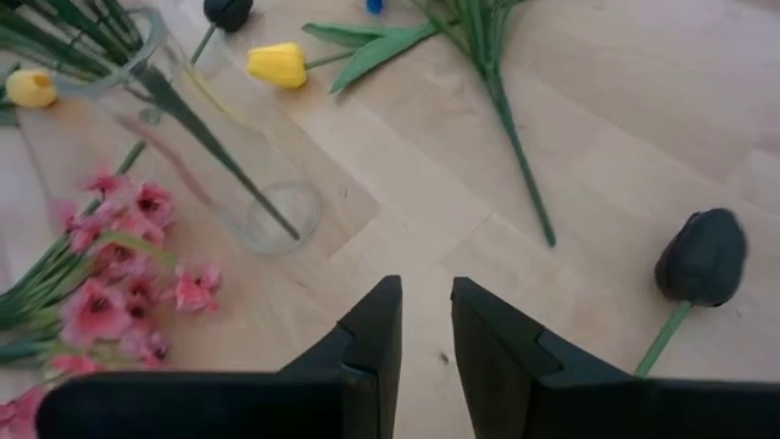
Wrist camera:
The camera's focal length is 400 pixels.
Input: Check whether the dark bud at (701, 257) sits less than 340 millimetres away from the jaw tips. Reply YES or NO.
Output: YES.
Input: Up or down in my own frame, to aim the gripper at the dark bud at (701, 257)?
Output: Down.
